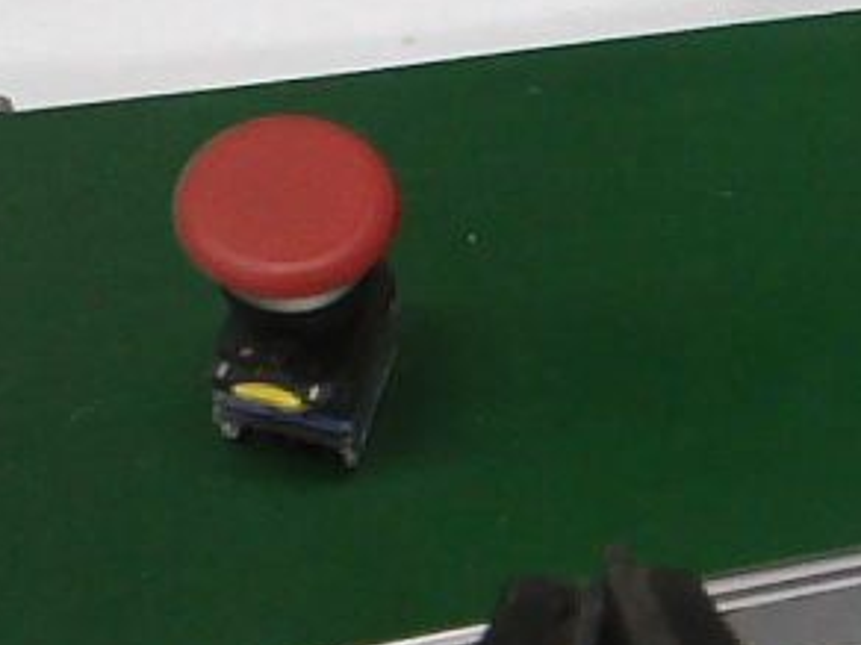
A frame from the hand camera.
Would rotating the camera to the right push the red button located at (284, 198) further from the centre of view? yes
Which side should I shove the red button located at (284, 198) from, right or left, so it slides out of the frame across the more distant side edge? left
